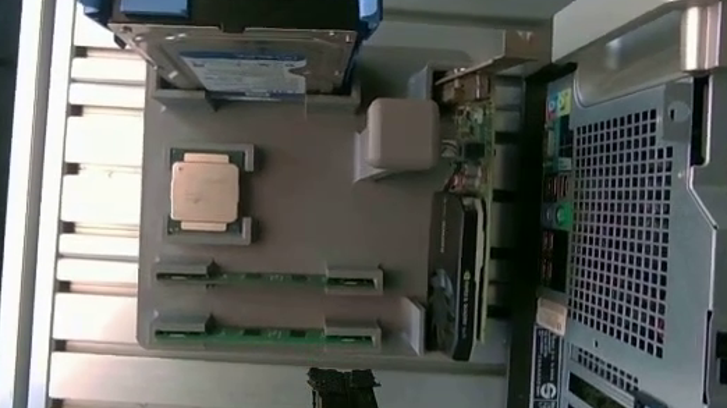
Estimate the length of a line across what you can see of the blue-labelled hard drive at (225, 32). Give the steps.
Actual size ≈ 10.6 cm
Edges: (106, 26), (362, 41)
Size in the image = √((362 − 106)² + (41 − 26)²) = 256 px
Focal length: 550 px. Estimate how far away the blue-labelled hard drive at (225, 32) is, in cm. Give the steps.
Depth = focal length × actual size ÷ size in the image = 550 × 10.6 ÷ 256 = 22.8 cm
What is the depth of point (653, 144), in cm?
25.1
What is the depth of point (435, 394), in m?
0.367
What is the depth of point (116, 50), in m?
0.375
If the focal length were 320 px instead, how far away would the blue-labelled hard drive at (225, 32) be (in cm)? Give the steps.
Depth = focal length × actual size ÷ size in the image = 320 × 10.6 ÷ 256 = 13.2 cm
